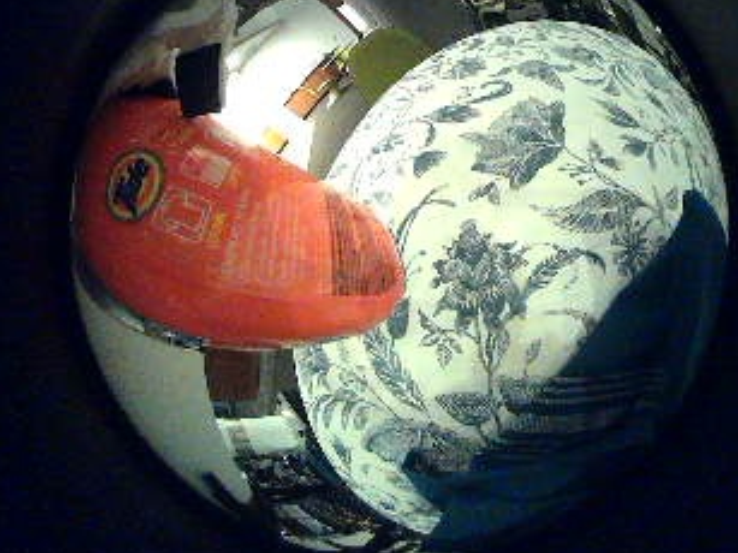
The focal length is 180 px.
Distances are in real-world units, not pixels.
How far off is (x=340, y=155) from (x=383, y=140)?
111mm

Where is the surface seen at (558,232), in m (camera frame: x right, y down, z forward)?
(0.127, -0.022, 0.078)

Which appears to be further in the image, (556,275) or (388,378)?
(388,378)

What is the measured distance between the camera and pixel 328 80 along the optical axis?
2.599m

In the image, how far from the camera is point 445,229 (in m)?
0.139

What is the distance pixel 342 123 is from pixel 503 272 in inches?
124.44

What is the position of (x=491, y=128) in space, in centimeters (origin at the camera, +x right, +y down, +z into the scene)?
(11.7, -13.8, 10.9)

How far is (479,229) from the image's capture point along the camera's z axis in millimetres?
119

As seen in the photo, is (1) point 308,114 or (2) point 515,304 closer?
(2) point 515,304

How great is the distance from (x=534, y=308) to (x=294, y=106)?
17.435 ft

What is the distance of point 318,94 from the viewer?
2857 millimetres

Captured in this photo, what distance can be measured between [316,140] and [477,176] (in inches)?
147.85

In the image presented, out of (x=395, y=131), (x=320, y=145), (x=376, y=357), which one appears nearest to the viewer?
(x=376, y=357)

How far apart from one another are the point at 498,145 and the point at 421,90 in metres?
0.188

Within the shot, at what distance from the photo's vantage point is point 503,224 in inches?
4.19

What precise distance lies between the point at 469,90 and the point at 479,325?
10.59 inches

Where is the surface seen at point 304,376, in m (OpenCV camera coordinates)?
(-0.096, 0.147, 0.250)

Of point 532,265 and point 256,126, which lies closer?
point 532,265

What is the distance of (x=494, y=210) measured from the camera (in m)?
0.112

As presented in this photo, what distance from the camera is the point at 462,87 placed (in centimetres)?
12.9

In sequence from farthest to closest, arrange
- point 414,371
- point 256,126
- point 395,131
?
point 256,126, point 395,131, point 414,371

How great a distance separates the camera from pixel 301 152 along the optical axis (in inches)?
122.24

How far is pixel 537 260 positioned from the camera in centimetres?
8.9
